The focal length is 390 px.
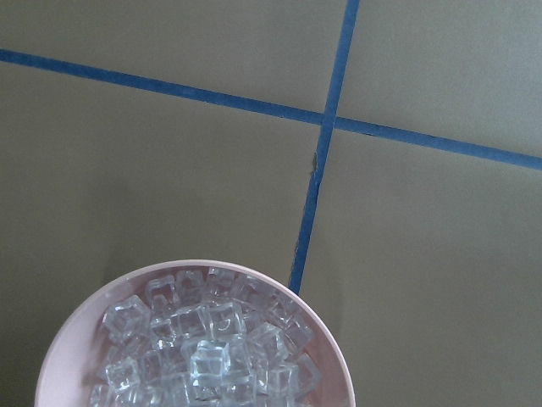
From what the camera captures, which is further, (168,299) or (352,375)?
(352,375)

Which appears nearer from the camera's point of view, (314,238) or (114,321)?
(114,321)

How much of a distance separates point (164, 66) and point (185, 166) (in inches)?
3.41

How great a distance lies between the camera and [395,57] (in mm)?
334

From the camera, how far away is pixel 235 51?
1.094 feet

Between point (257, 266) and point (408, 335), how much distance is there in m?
0.146

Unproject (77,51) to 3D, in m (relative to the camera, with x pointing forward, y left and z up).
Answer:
(0.333, 0.166, 0.128)

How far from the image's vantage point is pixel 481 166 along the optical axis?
13.31 inches

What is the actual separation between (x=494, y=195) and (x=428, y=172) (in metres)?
0.061

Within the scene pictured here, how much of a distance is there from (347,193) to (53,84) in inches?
10.58

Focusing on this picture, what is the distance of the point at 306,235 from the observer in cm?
34.0

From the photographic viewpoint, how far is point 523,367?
1.136 ft

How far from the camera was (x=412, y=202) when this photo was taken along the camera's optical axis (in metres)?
0.339

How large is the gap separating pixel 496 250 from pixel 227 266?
0.245m

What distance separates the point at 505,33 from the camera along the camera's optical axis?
0.333 m

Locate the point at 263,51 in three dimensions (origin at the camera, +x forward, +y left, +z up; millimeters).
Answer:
(333, 7, 128)

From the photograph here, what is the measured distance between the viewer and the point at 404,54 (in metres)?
0.334

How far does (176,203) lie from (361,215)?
0.526ft

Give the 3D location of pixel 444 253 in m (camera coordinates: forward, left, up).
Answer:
(0.341, -0.150, -0.045)

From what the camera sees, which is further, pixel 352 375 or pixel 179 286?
pixel 352 375

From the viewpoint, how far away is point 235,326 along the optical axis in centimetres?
28.1
